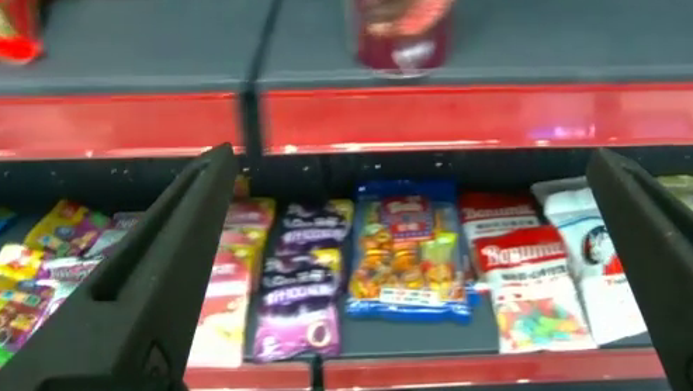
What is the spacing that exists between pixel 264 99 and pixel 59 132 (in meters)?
0.141

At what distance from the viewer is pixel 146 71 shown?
0.329 meters

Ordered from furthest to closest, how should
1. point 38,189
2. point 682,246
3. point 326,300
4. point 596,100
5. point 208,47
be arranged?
1. point 38,189
2. point 326,300
3. point 208,47
4. point 596,100
5. point 682,246

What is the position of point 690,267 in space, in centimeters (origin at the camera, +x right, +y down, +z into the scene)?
(6.5, 1.4, 8.4)

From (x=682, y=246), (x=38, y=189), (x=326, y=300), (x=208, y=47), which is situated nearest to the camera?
(x=682, y=246)

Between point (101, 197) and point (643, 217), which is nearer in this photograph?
point (643, 217)

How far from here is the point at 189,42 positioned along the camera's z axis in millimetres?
355

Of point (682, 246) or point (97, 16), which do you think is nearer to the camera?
point (682, 246)

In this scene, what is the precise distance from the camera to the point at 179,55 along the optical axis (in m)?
0.341

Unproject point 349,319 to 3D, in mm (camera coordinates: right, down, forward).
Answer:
(5, 166, 628)

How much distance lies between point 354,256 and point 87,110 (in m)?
0.422

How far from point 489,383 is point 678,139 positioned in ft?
1.402

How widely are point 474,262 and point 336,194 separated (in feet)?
0.804

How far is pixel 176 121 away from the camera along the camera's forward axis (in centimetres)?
31.1

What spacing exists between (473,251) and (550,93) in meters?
0.410

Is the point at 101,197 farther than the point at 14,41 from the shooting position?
Yes

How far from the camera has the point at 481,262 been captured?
0.646 meters

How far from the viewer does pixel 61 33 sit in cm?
37.5

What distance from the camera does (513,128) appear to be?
292mm

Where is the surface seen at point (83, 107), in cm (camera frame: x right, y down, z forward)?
(-16.9, -5.7, 31.2)

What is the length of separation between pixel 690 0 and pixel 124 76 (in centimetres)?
43.4

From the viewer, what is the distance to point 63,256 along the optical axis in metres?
0.723

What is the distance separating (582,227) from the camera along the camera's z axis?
2.129 feet
